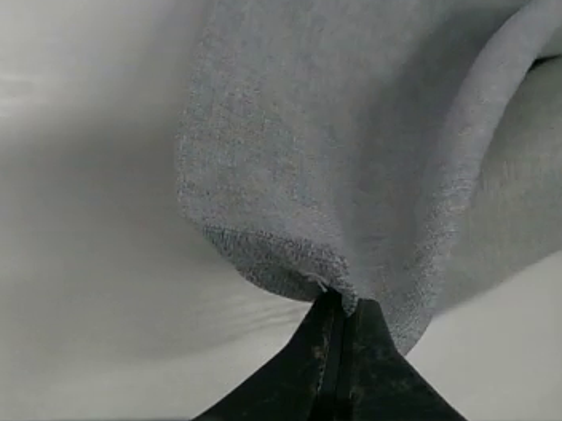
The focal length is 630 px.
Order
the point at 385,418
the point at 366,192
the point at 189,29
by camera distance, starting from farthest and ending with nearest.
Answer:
the point at 366,192
the point at 189,29
the point at 385,418

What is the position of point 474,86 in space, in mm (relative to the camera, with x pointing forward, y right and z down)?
(289, 92, -59)

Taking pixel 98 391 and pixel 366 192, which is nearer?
pixel 98 391

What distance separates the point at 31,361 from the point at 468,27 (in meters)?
0.24

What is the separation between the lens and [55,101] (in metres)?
0.25

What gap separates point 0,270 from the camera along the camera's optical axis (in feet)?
0.82

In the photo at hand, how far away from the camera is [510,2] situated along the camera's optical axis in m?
0.30

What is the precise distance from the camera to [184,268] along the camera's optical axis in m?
0.27

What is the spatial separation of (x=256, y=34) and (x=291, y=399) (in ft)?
0.68

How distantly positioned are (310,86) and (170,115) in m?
0.06

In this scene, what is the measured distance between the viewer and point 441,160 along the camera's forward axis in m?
0.28

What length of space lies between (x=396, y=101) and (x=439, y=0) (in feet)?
0.17

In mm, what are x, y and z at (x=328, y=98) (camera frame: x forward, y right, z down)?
(279, 22, -50)

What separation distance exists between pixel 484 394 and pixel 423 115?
0.16m

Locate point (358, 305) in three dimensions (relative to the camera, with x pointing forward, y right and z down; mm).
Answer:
(132, 17, 20)

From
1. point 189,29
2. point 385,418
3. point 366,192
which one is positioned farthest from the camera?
point 366,192

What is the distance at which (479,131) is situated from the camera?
284 millimetres

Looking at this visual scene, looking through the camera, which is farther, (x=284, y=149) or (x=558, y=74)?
(x=558, y=74)

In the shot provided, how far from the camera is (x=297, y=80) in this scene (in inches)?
10.79

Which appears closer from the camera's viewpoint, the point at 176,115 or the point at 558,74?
the point at 176,115

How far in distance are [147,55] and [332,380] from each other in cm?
19.7

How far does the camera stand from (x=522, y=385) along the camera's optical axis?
13.56 inches

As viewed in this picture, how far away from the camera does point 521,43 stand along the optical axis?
292mm
